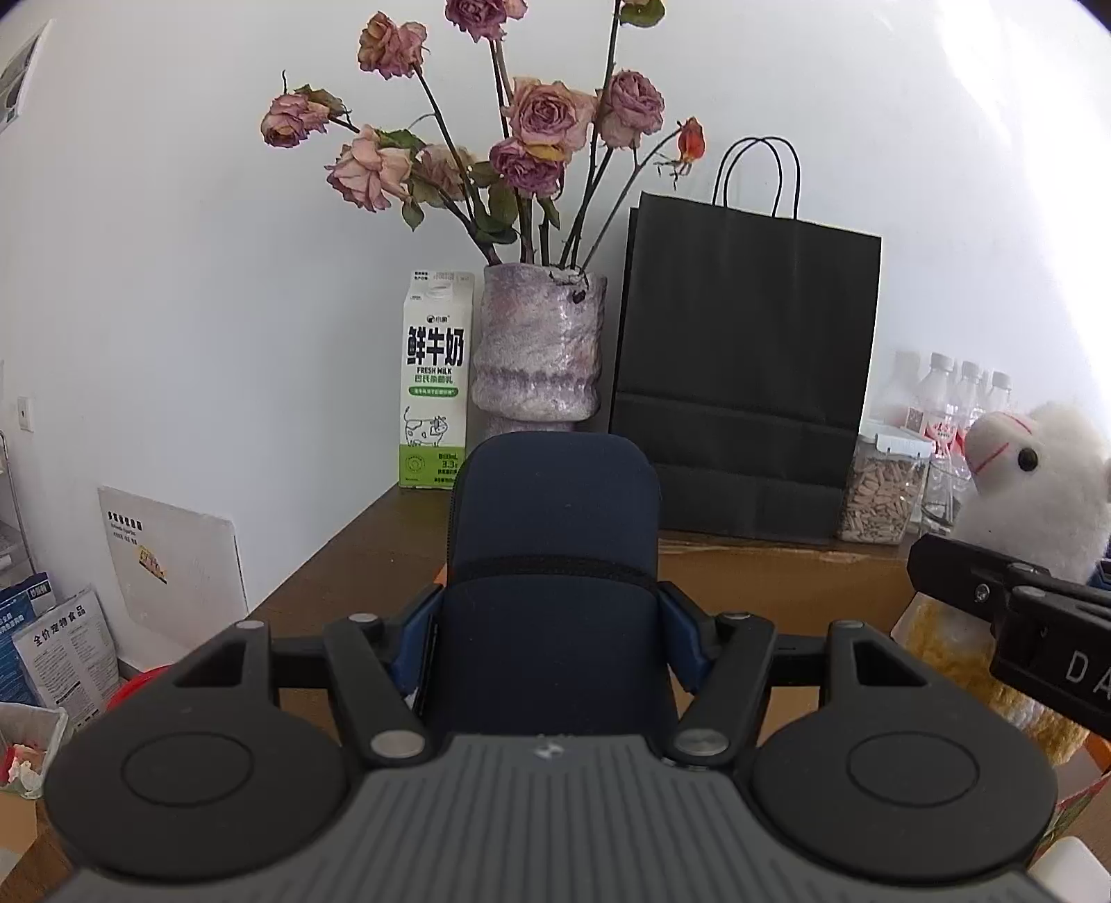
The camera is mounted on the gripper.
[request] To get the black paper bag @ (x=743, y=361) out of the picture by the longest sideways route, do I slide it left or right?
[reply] Left
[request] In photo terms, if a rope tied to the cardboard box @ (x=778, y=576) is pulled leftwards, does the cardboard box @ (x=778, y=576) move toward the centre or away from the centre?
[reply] Toward the centre
